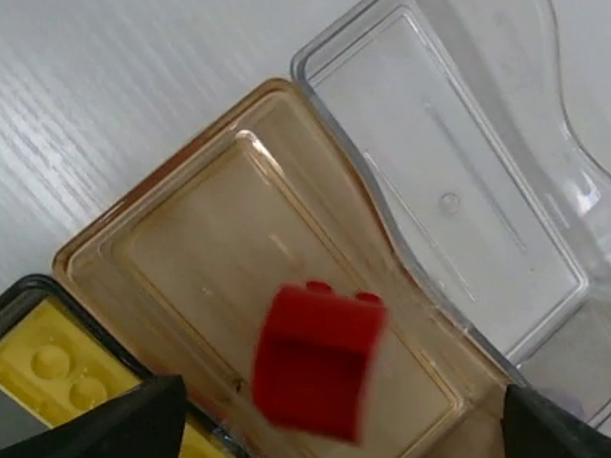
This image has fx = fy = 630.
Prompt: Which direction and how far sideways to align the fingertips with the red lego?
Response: Left by 0.4 inches.

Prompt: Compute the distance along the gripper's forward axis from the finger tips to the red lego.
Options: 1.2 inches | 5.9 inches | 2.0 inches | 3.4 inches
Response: 2.0 inches

